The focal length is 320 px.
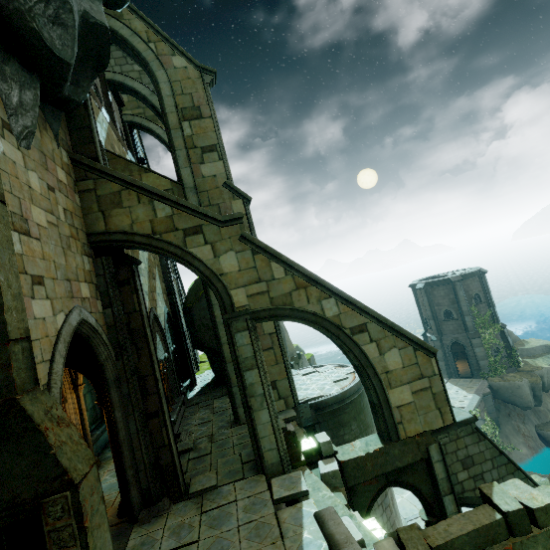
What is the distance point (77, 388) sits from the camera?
1244cm

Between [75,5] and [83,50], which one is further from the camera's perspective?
[83,50]

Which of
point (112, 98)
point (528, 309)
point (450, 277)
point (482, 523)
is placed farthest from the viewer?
point (528, 309)

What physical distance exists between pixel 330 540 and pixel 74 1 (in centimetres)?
1152

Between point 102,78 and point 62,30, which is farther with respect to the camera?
point 102,78

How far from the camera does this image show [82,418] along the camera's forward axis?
1253 cm

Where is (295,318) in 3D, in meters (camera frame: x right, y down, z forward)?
(0.63, 1.33, 9.93)

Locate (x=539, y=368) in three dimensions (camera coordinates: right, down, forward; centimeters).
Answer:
(2396, 840, 3043)

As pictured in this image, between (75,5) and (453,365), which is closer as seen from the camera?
(75,5)

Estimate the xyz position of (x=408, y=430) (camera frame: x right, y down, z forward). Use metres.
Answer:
(4.05, 4.71, 10.16)

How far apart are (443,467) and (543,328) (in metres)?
84.5

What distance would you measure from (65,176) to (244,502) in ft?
31.9

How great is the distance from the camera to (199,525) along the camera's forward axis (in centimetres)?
783

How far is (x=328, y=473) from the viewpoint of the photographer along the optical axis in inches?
362

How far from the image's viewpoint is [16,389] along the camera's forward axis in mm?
4782

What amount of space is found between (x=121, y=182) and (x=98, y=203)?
2.96ft

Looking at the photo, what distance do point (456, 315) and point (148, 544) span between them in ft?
106

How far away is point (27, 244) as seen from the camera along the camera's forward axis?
5.78m

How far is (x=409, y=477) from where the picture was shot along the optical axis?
1014 cm

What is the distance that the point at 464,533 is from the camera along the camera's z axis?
594 centimetres

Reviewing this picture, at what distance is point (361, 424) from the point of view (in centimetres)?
1497

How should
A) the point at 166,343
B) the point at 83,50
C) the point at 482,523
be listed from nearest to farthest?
1. the point at 482,523
2. the point at 83,50
3. the point at 166,343

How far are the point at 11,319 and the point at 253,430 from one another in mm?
6788
